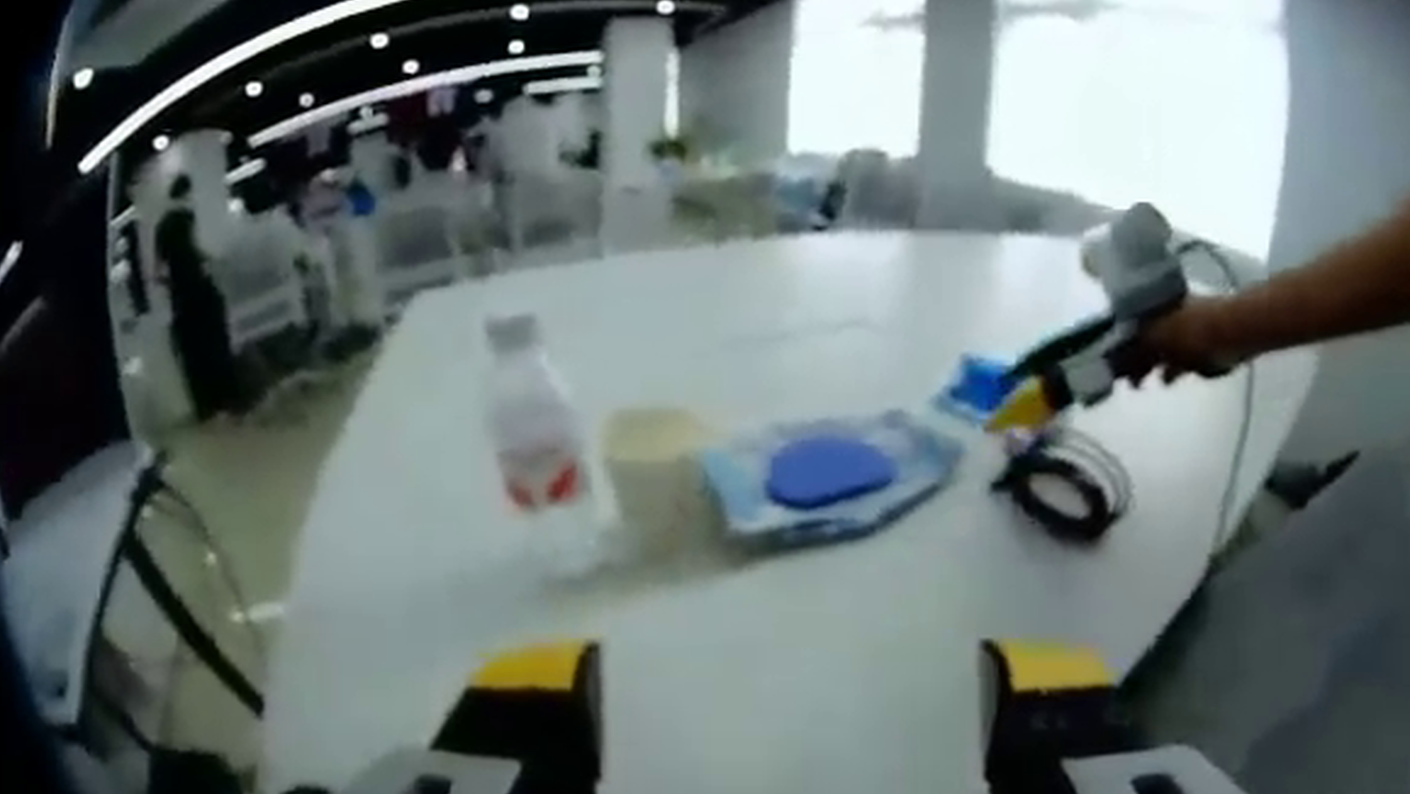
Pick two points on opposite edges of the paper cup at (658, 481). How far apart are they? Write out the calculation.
True size ≈ 5.9 cm
Edges: (612, 484), (702, 479)
Apparent size = √((702 - 612)² + (484 - 479)²) = 90 px
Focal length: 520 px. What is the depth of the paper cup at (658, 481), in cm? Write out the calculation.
Distance = focal length · true size / apparent size = 520 · 5.9 / 90 = 34.1 cm
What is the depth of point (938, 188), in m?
1.709
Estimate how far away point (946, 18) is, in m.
2.380
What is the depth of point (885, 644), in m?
0.284
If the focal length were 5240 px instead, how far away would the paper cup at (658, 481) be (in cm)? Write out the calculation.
Distance = focal length · true size / apparent size = 5240 · 5.9 / 90 = 343.5 cm
